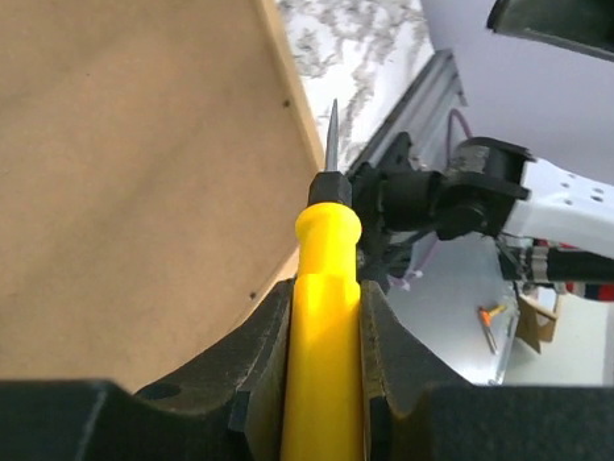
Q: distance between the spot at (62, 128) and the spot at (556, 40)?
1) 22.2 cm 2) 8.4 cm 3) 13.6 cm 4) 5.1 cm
1)
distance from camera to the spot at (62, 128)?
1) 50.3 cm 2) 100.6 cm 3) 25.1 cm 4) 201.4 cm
3)
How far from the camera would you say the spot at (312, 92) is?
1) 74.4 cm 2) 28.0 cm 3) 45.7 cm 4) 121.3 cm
3)
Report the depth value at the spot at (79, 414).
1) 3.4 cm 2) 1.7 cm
1)
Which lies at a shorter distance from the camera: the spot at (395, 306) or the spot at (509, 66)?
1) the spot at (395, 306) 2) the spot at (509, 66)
1)
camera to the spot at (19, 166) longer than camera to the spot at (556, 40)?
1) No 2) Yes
2)
